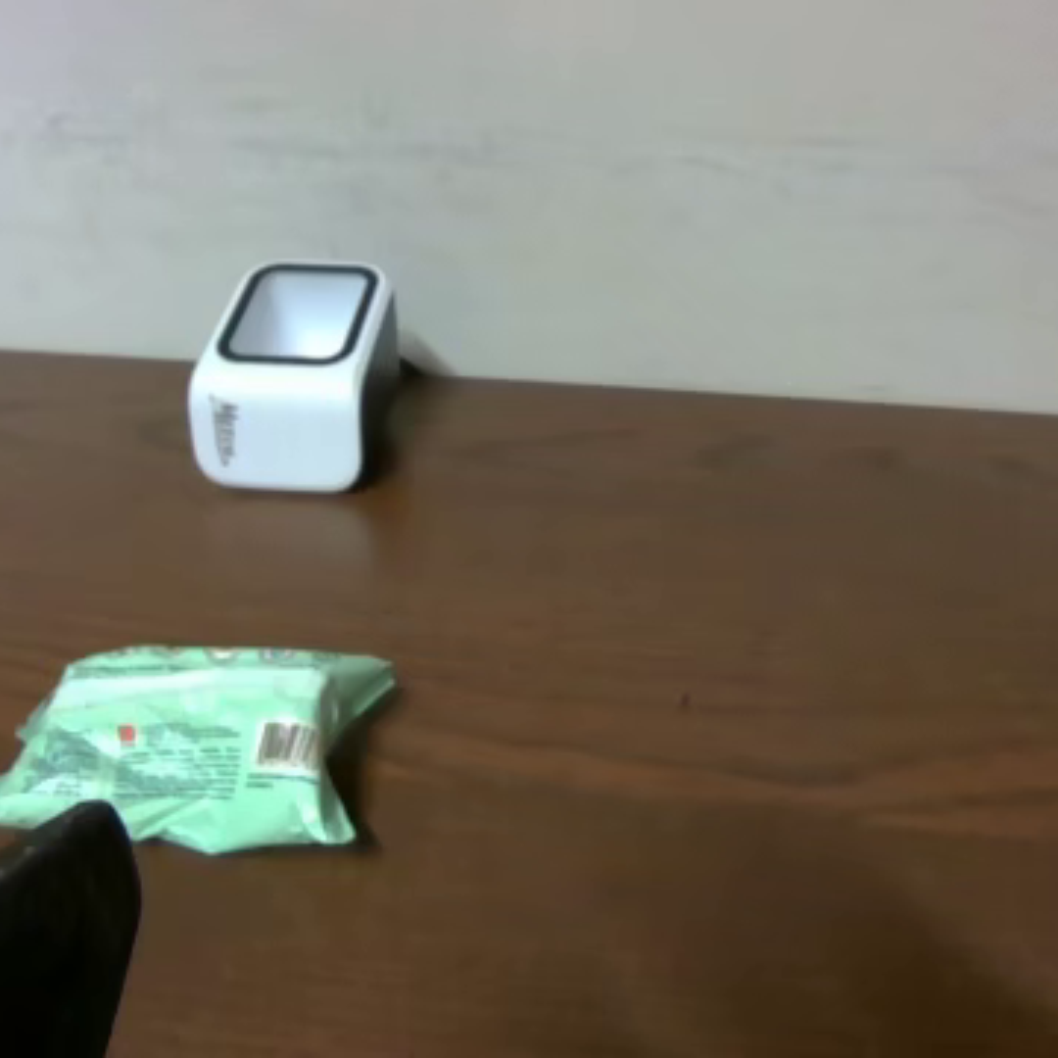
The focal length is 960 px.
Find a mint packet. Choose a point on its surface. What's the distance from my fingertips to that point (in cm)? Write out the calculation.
Where the fingertips would meet: at (591, 875), depth ≈ 9.5 cm
Mint packet: at (186, 733), depth ≈ 30.0 cm
Ahead = object depth - fingertip depth = 30.0 - 9.5 = 20.5 cm
Right of the fingertips ≈ -12.8 cm
Down from the fingertips ≈ 3.1 cm
Straight-line distance = √(ahead² + right² + down²) = √(20.5² + (-12.8)² + 3.1²) = 24.4 cm
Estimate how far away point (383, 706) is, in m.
0.361
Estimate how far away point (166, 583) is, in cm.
42.8
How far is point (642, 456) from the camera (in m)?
0.542
